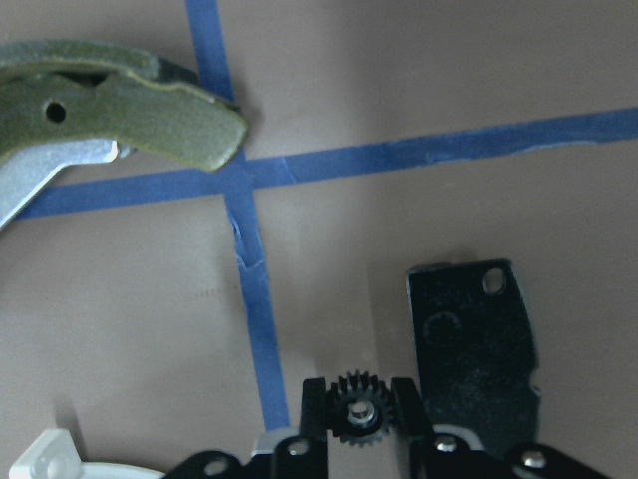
Depth estimate for the small black toothed bearing gear @ x=360, y=399, please. Answer in inches. No need to be exact.
=> 6 inches
Is the small black toothed bearing gear @ x=360, y=399 small enough across to fit a 1.5 inches opening? True or false?
=> true
